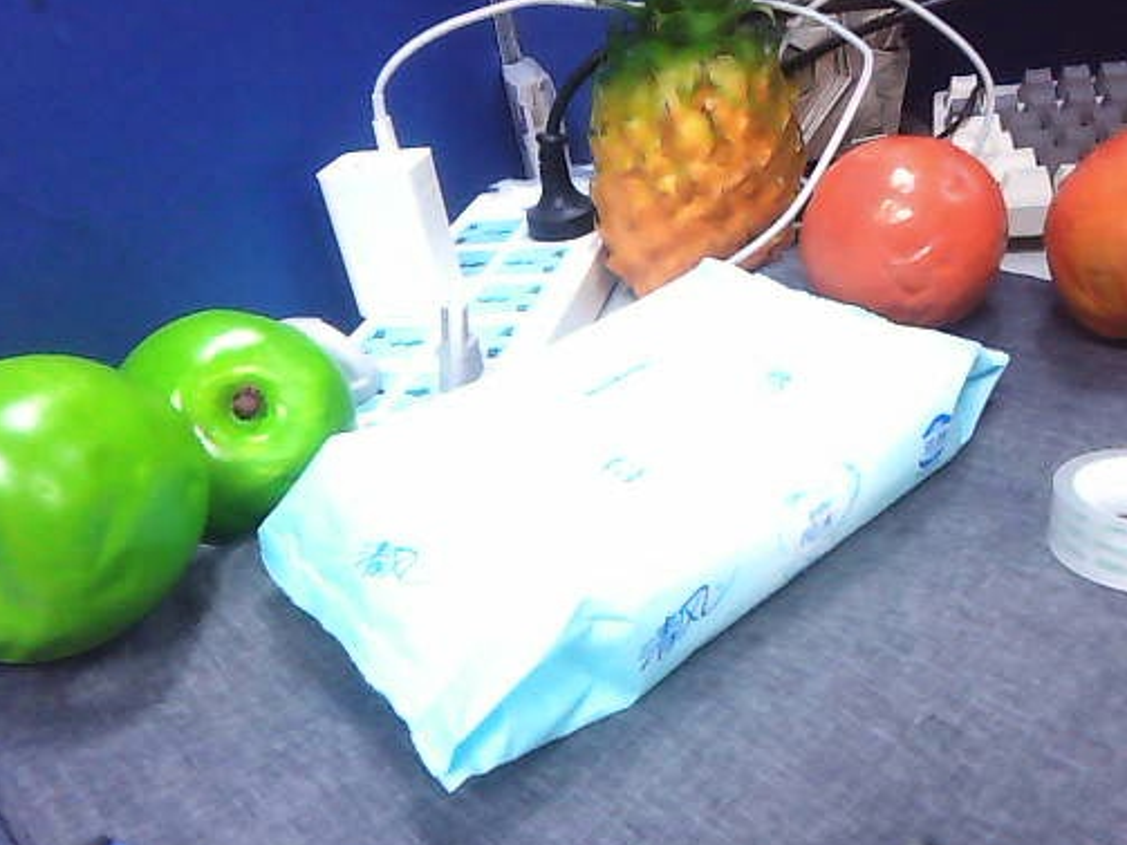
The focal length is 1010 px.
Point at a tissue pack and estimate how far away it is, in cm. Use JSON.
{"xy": [623, 503], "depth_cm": 26.8}
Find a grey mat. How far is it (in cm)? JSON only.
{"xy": [951, 756], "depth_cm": 23.8}
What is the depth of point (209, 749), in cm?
26.4
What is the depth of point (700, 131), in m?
0.445
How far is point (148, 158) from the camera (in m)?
0.375
